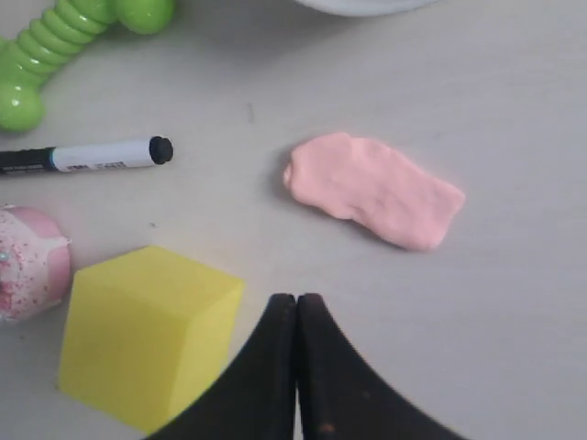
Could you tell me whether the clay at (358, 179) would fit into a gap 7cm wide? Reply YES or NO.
YES
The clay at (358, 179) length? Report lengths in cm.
7.9cm
